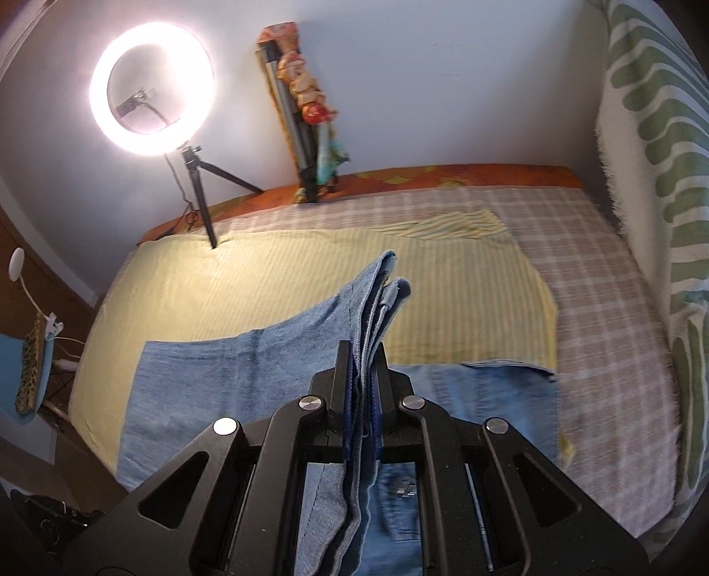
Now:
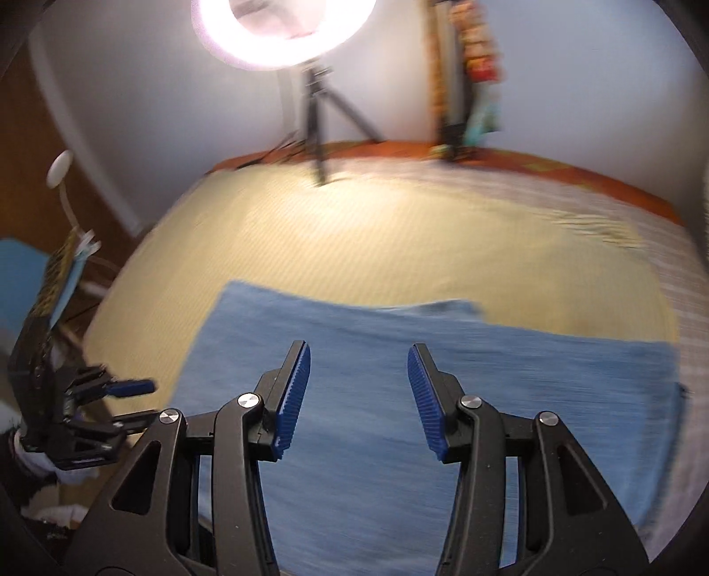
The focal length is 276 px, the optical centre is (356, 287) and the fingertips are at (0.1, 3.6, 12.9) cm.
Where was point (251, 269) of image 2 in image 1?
[171, 330]
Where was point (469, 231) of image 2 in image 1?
[317, 265]
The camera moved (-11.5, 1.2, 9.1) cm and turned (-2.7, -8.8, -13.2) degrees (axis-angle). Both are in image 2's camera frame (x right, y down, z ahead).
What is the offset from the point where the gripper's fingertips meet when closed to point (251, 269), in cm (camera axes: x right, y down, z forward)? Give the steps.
Match in image 1: (171, 330)
Lens distortion: too large to triangulate
Estimated depth ≈ 32.2 cm
Right of the camera ≈ -13.0 cm
Down from the camera ≈ -2.2 cm
Offset = (right, down, depth) − fingertips = (-13.0, -2.2, 32.2) − (0.1, 3.6, 12.9) = (-13.1, -5.8, 19.3) cm
Between the fingers? no
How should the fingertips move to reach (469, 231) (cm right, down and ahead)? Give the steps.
Match in image 1: (317, 265)
Lens distortion: too large to triangulate
Estimated depth ≈ 29.1 cm
Right of the camera ≈ 12.9 cm
Down from the camera ≈ -6.4 cm
Offset = (right, down, depth) − fingertips = (12.9, -6.4, 29.1) − (0.1, 3.6, 12.9) = (12.8, -10.0, 16.2) cm
Between the fingers? no
